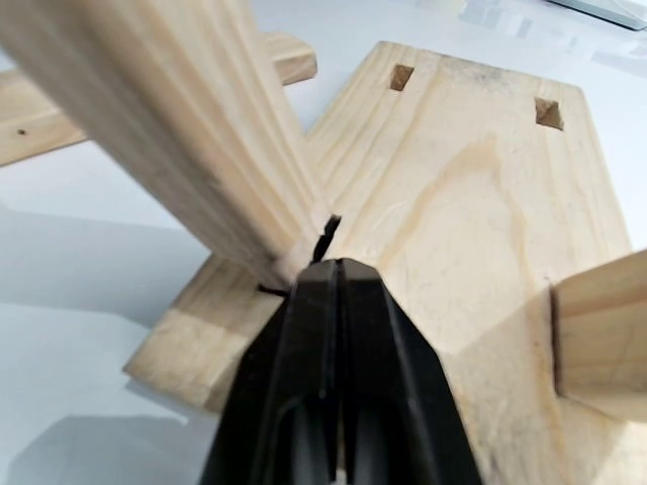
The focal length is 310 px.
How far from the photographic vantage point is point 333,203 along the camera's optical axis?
117mm

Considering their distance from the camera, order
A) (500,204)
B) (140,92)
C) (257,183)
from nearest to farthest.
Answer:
(140,92) → (257,183) → (500,204)

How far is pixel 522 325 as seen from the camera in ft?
0.311

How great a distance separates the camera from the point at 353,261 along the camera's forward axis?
0.294 feet

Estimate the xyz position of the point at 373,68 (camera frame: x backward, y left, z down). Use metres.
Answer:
(-0.174, -0.026, -0.107)

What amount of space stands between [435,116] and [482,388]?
0.126 meters

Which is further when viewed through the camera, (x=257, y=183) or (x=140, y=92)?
(x=257, y=183)

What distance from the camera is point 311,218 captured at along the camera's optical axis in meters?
0.096

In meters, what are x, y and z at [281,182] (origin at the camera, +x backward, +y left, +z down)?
(-0.076, 0.011, -0.019)

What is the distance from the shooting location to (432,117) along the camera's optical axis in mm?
151

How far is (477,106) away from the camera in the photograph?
0.527ft

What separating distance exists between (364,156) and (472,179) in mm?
46

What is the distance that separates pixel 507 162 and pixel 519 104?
53 millimetres

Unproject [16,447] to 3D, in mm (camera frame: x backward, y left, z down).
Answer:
(-87, 91, 56)

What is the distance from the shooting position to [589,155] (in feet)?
0.476

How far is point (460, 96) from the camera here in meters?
0.164

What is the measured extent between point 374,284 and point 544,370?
0.057 m

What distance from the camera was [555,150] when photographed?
0.145m

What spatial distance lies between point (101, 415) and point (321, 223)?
0.303 ft

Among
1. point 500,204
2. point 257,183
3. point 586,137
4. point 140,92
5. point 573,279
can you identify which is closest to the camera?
point 140,92

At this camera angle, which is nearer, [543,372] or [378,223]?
[543,372]
